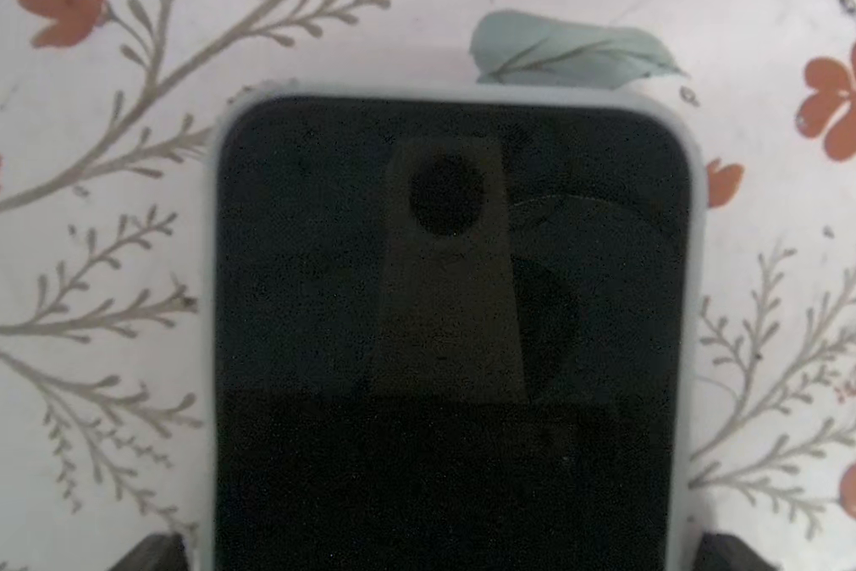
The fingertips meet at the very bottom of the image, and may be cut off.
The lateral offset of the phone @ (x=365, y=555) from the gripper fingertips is 0.012 metres left.
